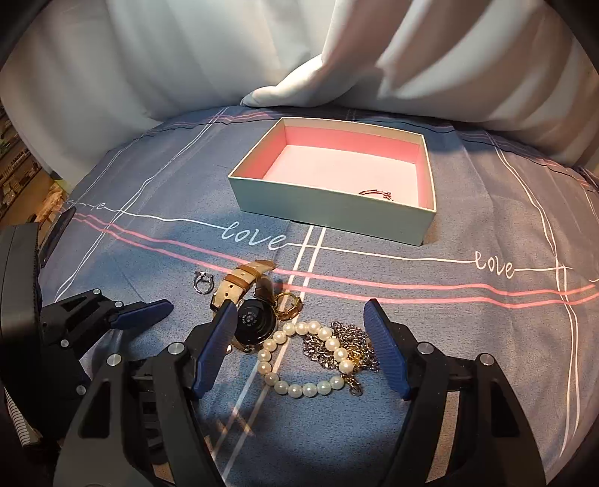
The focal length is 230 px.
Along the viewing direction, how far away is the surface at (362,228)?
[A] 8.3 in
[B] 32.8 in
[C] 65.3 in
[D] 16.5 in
[A]
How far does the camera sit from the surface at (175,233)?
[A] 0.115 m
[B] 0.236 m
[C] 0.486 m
[B]
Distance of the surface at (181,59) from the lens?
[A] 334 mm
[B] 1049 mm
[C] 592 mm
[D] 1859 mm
[A]
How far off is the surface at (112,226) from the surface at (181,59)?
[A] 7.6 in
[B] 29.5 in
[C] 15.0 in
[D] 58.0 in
[C]
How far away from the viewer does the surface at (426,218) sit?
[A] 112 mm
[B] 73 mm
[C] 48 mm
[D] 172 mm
[D]
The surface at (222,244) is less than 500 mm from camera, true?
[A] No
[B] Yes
[B]
